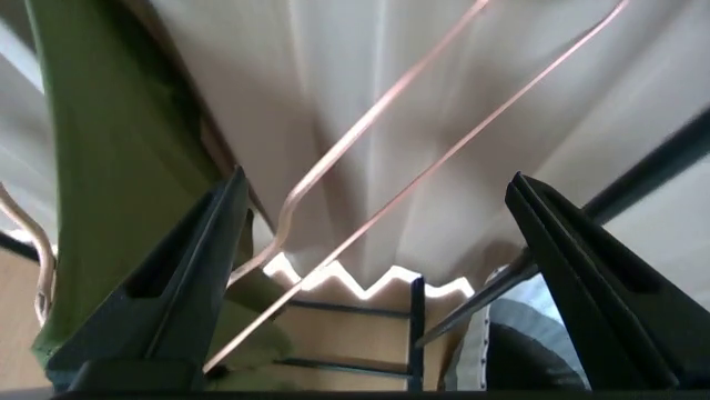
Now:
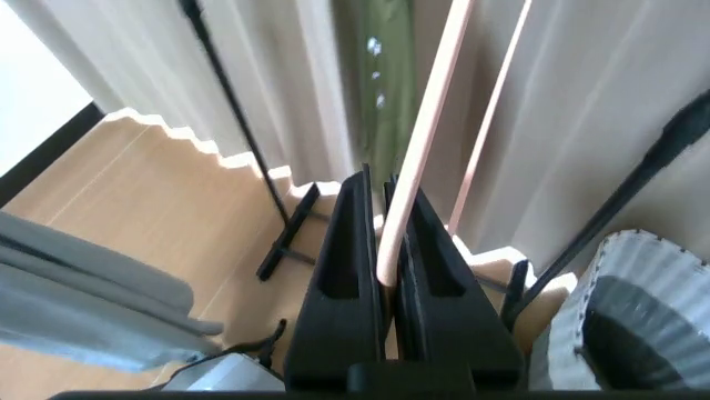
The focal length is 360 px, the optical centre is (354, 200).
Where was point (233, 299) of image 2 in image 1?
out of view
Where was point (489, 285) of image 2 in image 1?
[394, 317]
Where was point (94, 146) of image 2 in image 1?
out of view
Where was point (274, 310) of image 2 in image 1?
out of view
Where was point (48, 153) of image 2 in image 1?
out of view
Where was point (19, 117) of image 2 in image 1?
out of view
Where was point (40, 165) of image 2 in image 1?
out of view
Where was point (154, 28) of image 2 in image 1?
out of view
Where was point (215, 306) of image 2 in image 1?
out of view
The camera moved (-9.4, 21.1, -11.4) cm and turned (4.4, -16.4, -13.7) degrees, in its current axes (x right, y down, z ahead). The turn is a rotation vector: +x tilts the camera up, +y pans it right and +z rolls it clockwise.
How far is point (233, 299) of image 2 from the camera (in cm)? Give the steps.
Same point in image 1: out of view, so can't triangulate
Depth ≈ 113.5 cm
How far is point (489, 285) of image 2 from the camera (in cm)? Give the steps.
Same point in image 1: (394, 317)
Lens distortion: small
Corrected for the turn = (394, 317) rotated by (-4.4, 16.4, 13.7) degrees = (470, 377)
Parallax in y = 377 − 285 = 92 px
Pixels from centre = 377 − 200 = 177 px
Depth = (focal length × move down − pixels from centre × move ahead) / parallax = (360 × 21.1 − 177 × (-11.4)) / 92 = (7596 − (-2017.8)) / 92 = 9613.8 / 92 = 104.5 cm
